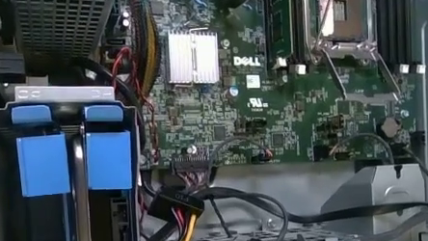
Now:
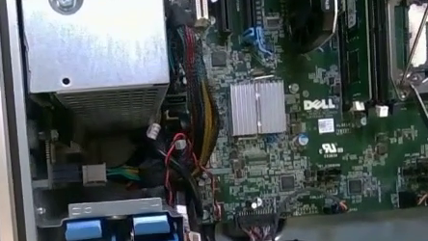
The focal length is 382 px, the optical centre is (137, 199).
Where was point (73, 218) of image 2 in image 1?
[20, 102]
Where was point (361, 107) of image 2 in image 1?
[284, 63]
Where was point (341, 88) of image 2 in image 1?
[266, 47]
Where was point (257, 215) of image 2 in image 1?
[192, 161]
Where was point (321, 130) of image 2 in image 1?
[249, 85]
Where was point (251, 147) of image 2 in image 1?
[186, 95]
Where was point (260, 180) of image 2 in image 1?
[195, 129]
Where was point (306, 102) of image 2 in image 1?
[235, 58]
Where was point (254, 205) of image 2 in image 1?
[189, 152]
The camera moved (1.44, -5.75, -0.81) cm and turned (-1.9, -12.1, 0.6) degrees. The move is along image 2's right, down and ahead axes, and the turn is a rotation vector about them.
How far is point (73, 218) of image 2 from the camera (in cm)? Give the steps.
Match in image 1: (20, 102)
Lens distortion: small
Without the rotation = (20, 102) rotated by (1.9, 12.1, -0.6) degrees = (102, 93)
Disparity in y = 93 - 218 = -125 px
Pixels from centre = 93 - 199 = -106 px
Depth = (focal length · move down - pixels from centre · move ahead) / disparity = (382 · (-5.75) - (-106) · (-0.81)) / (-125) = (-2196.5 - 85.86) / (-125) = -2282.36 / (-125) = 18.3 cm
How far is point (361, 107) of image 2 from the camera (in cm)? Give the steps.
Match in image 1: (284, 63)
Lens distortion: small
Without the rotation = (284, 63) rotated by (1.9, 12.1, -0.6) degrees = (388, 30)
Disparity in y = 30 - 107 = -77 px
Pixels from centre = 30 - 199 = -169 px
Depth = (focal length · move down - pixels from centre · move ahead) / disparity = (382 · (-5.75) - (-169) · (-0.81)) / (-77) = (-2196.5 - 136.89) / (-77) = -2333.39 / (-77) = 30.3 cm
